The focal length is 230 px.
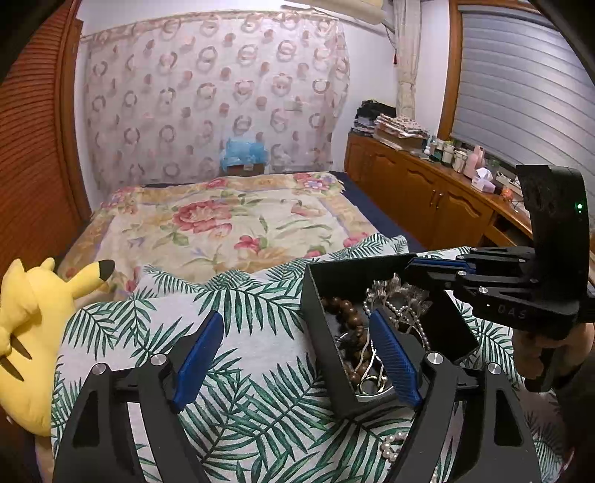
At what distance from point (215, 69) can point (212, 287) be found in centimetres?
174.1

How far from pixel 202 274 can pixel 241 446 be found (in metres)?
0.562

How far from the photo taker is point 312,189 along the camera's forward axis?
1.241 m

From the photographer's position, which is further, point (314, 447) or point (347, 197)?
point (347, 197)

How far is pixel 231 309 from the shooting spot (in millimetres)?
225

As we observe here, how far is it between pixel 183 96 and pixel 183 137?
1.164 feet

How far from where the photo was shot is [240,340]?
0.198m

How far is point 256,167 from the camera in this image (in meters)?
1.725

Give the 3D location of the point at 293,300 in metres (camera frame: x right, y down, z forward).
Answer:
(-0.004, 0.050, 0.244)

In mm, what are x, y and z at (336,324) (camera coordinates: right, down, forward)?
(39, 71, 219)

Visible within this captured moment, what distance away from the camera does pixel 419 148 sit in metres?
1.457

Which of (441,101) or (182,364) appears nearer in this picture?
(182,364)

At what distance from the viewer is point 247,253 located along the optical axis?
0.736m

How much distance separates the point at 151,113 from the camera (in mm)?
1279

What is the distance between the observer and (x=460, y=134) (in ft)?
4.261

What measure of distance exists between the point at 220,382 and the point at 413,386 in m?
0.158

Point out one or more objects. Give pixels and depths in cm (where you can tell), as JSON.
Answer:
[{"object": "floral blanket", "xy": [231, 223], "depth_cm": 88.8}, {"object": "yellow plush toy", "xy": [26, 334]}, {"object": "leaf-print cloth", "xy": [242, 390], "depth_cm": 16.0}, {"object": "wooden dresser", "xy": [428, 193], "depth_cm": 127.8}, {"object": "comb", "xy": [397, 285], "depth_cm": 21.5}, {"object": "black jewelry box", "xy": [320, 294]}]

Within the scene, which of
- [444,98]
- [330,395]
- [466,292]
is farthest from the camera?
[444,98]
